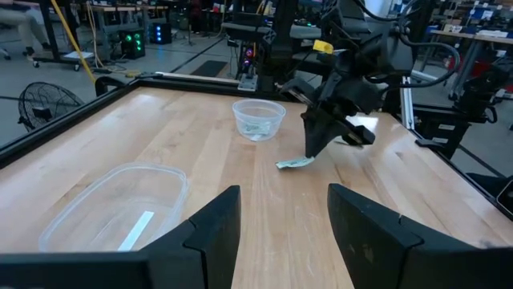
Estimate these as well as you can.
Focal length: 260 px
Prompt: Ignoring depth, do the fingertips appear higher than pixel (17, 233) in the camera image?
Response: Yes.

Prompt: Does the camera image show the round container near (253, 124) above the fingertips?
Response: Yes.

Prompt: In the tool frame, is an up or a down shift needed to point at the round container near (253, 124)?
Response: It's down in the gripper's frame.

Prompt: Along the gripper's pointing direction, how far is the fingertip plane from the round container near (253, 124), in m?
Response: Something like 0.388 m.

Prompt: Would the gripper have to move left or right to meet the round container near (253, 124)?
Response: Left, as far as I can tell.

